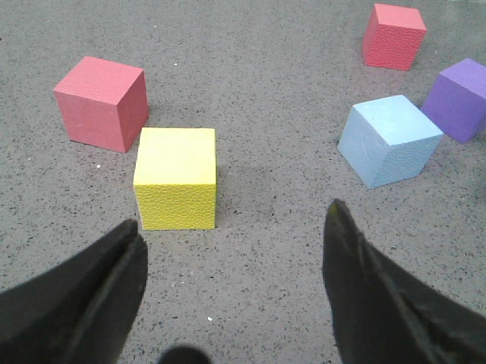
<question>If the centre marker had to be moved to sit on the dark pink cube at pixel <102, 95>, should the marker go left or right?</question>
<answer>Left</answer>
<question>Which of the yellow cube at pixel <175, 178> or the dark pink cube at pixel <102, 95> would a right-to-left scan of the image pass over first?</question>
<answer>The yellow cube</answer>
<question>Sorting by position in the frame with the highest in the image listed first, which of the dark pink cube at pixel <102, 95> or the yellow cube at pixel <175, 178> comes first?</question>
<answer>The dark pink cube</answer>
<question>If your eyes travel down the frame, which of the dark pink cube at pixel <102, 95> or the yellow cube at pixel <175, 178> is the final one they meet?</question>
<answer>The yellow cube</answer>
